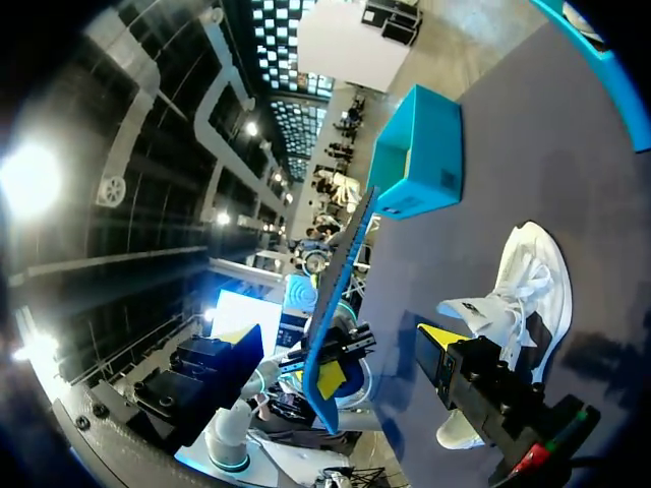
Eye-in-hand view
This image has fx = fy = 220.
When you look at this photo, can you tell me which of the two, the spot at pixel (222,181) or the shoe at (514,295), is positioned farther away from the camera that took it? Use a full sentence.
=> Ranking the spot at pixel (222,181) and the shoe at (514,295) by depth, the farther comes out as the spot at pixel (222,181).
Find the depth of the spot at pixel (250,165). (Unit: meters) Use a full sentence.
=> Along the camera's viewing axis, the spot at pixel (250,165) is 6.58 m out.
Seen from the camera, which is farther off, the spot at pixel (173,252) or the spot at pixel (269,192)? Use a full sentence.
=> Between the spot at pixel (269,192) and the spot at pixel (173,252), the one that lies farther from the camera is the spot at pixel (269,192).
